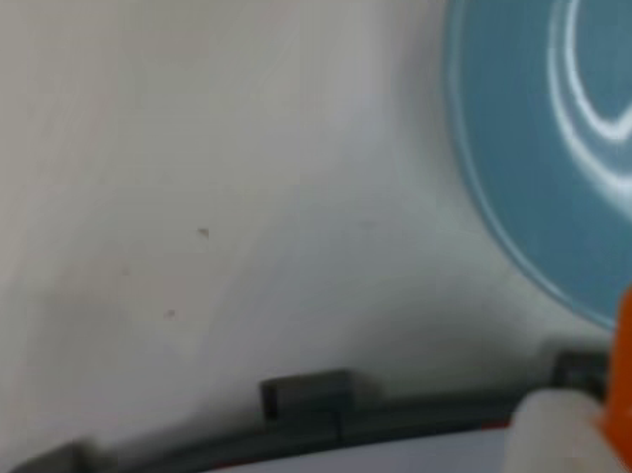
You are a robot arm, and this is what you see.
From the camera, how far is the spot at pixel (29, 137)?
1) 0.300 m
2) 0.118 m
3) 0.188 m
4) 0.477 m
3
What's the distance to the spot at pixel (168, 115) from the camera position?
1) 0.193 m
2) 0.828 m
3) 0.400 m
1
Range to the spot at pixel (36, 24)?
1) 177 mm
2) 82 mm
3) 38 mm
1
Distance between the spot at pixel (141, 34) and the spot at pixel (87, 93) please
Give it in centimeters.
1.6 cm.
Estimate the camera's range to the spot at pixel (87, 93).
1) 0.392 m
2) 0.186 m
2
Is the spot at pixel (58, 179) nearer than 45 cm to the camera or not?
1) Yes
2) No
1
